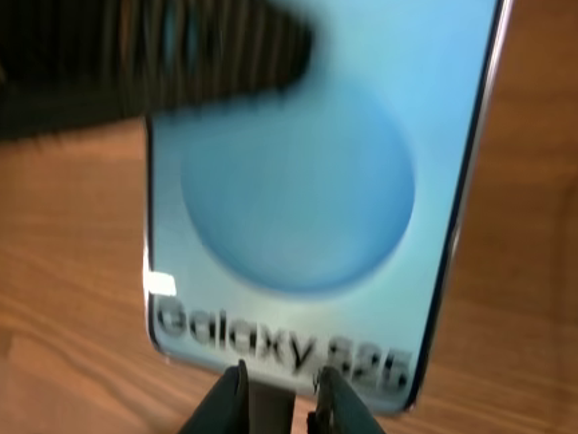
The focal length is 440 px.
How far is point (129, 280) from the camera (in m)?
0.45
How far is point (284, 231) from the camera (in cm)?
9.7
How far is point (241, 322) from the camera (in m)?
0.10
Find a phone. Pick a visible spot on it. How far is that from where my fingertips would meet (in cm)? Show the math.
Where the fingertips would meet: pixel (282, 387), depth: about 9.5 cm
Phone: pixel (309, 177), depth: about 9.3 cm
Ahead = object depth - fingertip depth = 9.3 - 9.5 = -0.2 cm
Right of the fingertips: about 0.6 cm
Down from the fingertips: about -4.6 cm
Total distance = sqrt(ahead^2 + right^2 + down^2) = sqrt((-0.2)^2 + 0.6^2 + (-4.6)^2) = 4.6 cm
